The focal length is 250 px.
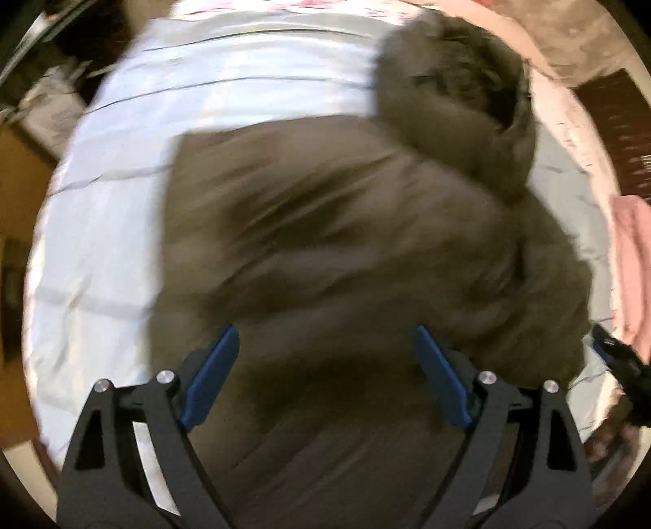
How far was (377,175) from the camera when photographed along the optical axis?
0.646ft

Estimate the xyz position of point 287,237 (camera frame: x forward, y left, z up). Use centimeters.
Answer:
(17.9, 2.8, 1.7)

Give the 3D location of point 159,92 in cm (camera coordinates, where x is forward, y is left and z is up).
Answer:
(22.0, 22.4, 22.6)

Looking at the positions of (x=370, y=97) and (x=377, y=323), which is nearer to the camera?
(x=377, y=323)

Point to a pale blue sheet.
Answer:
(102, 244)

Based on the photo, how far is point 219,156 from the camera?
19.1cm

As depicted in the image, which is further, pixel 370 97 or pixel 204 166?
pixel 370 97

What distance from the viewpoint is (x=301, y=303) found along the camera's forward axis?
0.170 metres

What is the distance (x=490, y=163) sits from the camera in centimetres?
20.0

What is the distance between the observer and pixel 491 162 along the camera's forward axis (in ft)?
0.655

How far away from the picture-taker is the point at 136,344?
164 mm

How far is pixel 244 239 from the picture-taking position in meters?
0.174

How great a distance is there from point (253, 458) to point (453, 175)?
0.301 m

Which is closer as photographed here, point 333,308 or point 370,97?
point 333,308

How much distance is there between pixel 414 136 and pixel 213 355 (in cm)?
25.4

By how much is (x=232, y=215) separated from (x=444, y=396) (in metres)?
0.174

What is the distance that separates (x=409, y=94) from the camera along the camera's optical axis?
0.205 meters

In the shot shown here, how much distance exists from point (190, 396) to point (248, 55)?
0.394 m
